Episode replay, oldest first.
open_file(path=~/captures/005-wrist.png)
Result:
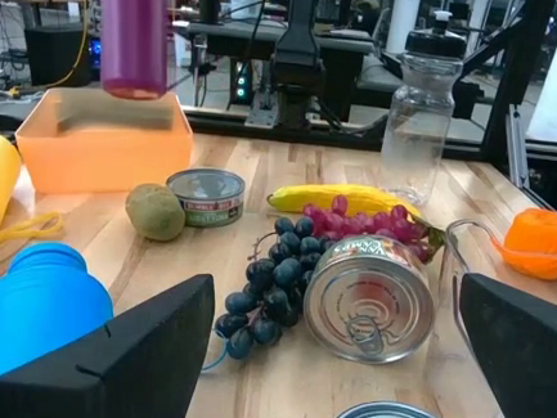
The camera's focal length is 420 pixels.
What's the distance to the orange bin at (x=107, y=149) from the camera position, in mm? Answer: 478 mm.
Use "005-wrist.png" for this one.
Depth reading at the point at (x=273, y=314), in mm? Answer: 291 mm.
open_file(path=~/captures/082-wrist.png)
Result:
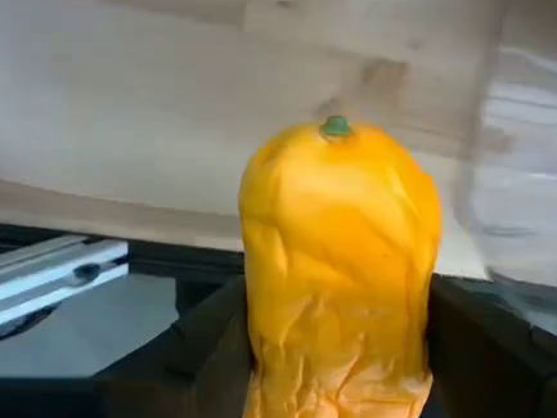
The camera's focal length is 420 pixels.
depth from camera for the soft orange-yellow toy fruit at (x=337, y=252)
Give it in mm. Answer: 82 mm.
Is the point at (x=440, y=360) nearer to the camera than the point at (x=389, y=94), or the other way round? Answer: The point at (x=440, y=360).
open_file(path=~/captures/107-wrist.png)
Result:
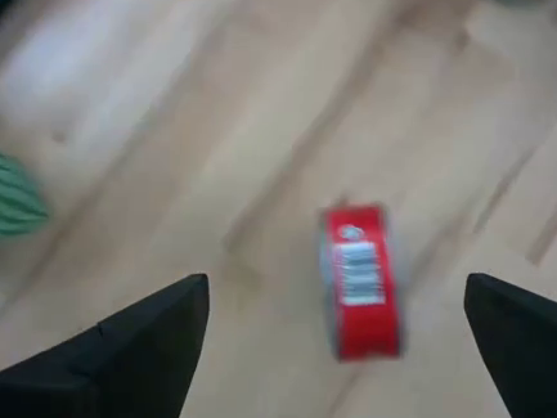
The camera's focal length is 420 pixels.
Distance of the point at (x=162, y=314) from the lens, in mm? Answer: 81 mm.
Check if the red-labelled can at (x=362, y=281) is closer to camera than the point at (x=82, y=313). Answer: Yep.
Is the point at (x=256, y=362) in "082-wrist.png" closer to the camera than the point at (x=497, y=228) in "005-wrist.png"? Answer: Yep.
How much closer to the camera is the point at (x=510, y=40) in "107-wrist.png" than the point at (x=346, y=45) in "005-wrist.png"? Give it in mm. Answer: 732 mm.
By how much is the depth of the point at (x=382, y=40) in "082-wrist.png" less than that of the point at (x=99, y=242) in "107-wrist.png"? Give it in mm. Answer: 129 mm.
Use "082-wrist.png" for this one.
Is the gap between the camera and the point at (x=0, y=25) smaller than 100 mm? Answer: Nope.
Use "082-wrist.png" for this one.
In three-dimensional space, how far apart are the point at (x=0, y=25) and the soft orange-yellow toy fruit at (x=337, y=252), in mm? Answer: 154 mm.
